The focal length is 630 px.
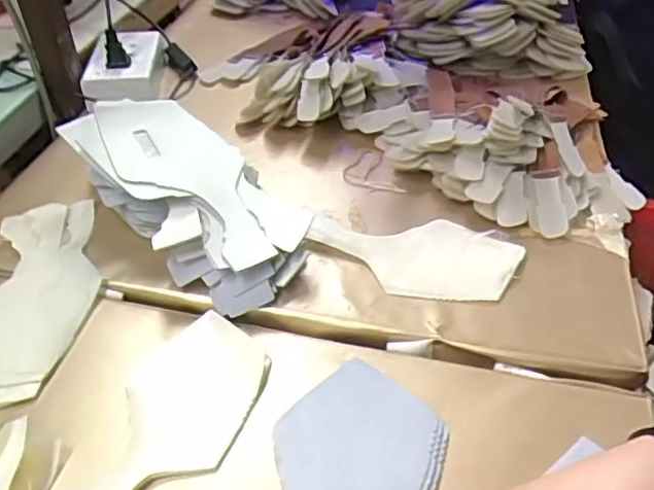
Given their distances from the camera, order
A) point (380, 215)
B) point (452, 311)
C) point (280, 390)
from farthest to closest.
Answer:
point (380, 215), point (452, 311), point (280, 390)

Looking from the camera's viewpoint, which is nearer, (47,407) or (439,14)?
(47,407)

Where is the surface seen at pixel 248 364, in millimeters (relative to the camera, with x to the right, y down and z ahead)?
(-53, 81, 422)

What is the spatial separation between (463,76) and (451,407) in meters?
0.44

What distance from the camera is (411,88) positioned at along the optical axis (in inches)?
25.87

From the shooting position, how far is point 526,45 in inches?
26.66

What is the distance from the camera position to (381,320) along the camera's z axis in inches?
17.68

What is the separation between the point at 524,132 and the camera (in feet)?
1.76

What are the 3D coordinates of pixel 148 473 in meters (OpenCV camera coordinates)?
(-0.104, 0.133, 0.368)

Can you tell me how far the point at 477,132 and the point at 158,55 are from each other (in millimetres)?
393

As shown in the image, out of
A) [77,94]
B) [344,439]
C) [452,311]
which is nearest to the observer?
[344,439]

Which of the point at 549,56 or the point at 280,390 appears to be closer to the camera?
the point at 280,390

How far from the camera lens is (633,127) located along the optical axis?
3.122 feet

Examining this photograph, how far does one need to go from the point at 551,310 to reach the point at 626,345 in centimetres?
5.4

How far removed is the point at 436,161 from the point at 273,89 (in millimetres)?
183

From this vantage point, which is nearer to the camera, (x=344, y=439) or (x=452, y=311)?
(x=344, y=439)

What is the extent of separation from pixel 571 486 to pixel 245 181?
31.4 centimetres

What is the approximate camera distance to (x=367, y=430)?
0.38 meters

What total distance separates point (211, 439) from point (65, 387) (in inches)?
4.18

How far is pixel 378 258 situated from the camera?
1.602 feet

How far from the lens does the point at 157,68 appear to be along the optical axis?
0.71 meters

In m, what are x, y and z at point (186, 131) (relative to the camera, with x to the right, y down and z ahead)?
(-0.114, -0.093, 0.513)

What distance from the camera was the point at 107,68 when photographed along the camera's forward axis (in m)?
0.65
